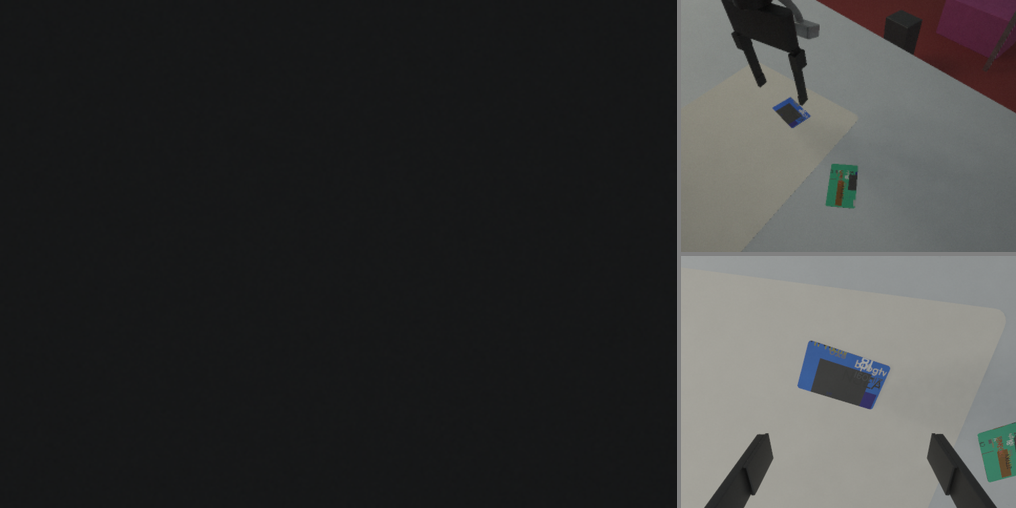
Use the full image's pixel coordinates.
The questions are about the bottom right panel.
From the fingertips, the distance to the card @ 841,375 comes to 8 cm.
